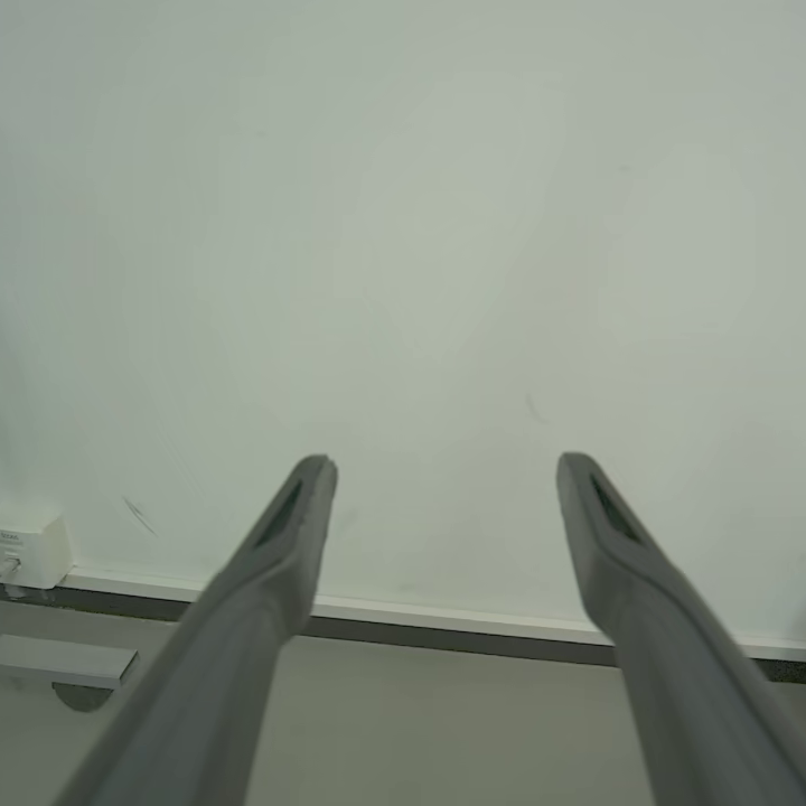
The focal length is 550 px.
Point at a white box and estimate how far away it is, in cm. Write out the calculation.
Position in the image: (17, 530)
Opposite edges: (24, 505), (24, 586)
Span in the image = 586 - 505 = 81 px
Actual span ≈ 10.4 cm
Distance = focal length · actual span / span in the image = 550 · 10.4 / 81 = 70.6 cm
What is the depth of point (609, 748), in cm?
64.1
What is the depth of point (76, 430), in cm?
64.5
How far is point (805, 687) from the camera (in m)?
0.731
